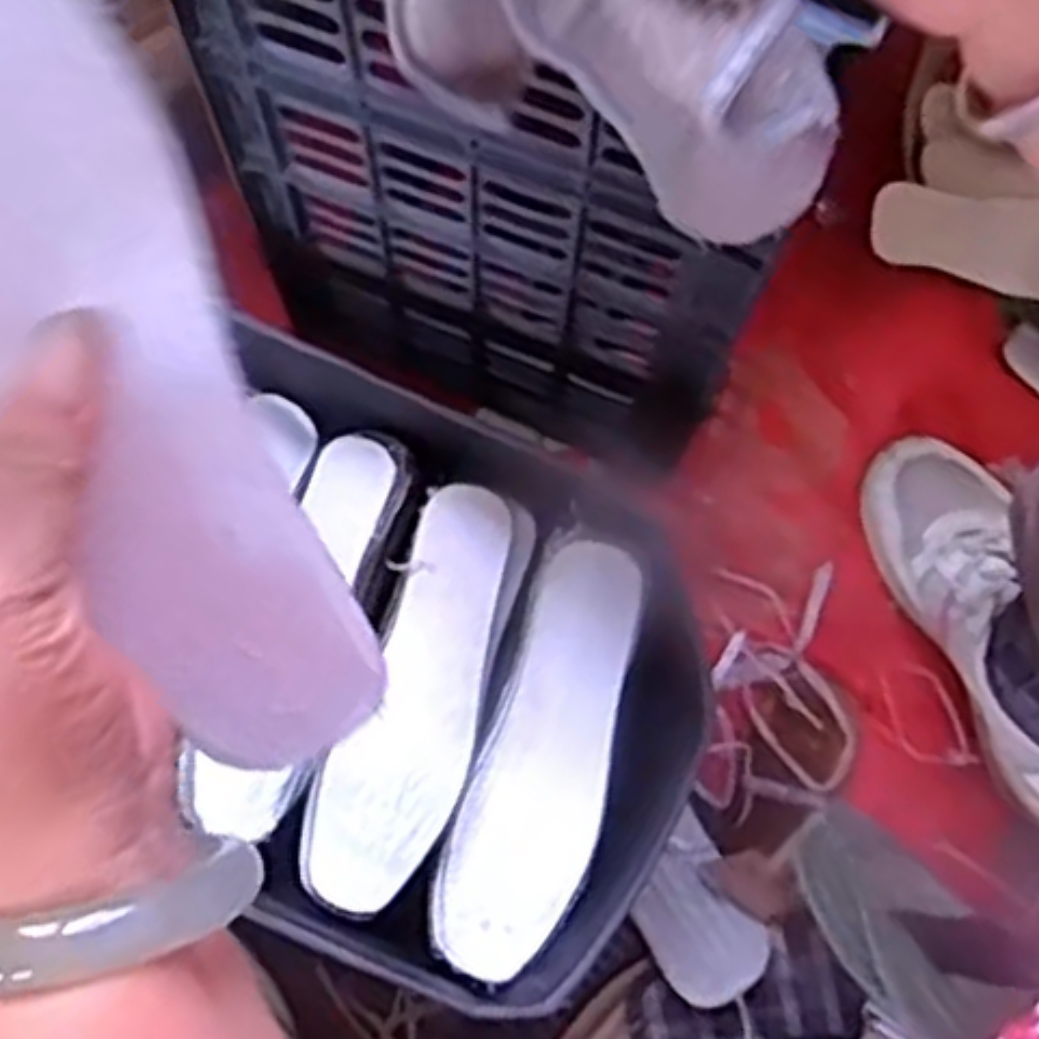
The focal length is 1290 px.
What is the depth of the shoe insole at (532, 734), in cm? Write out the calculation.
Opposite edges: (622, 548), (478, 982)
Physical size ≈ 23.5 cm
Size in the image = √((622 - 478)² + (982 - 548)²) = 457 px
Distance from the camera = focal length · physical size / size in the image = 1290 · 23.5 / 457 = 66.3 cm
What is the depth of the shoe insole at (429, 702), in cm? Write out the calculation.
Opposite edges: (505, 498), (338, 912)
Physical size ≈ 23.7 cm
Size in the image = √((505 - 338)² + (912 - 498)²) = 446 px
Distance from the camera = focal length · physical size / size in the image = 1290 · 23.7 / 446 = 68.5 cm
